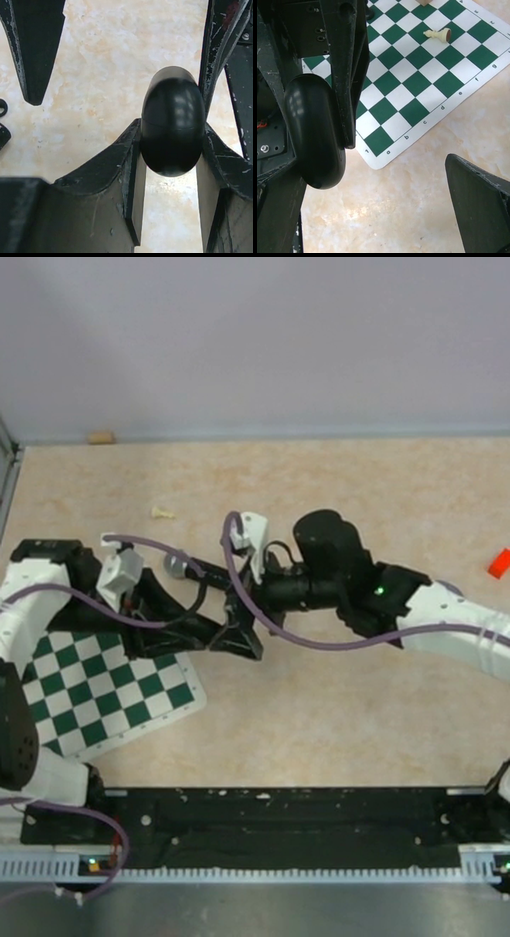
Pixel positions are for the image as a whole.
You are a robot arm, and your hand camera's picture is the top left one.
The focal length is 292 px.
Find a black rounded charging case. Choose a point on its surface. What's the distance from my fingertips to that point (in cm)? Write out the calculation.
Where the fingertips would meet: at (170, 129), depth ≈ 14.9 cm
Black rounded charging case: at (172, 122), depth ≈ 10.2 cm
Forward = object depth − fingertip depth = 10.2 − 14.9 = -4.7 cm
Right of the fingertips ≈ 0.1 cm
Down from the fingertips ≈ -0.9 cm
Straight-line distance = √(forward² + right² + down²) = √((-4.7)² + 0.1² + (-0.9)²) = 4.8 cm
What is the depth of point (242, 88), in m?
0.474
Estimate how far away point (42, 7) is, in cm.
16.1
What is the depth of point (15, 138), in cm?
35.3
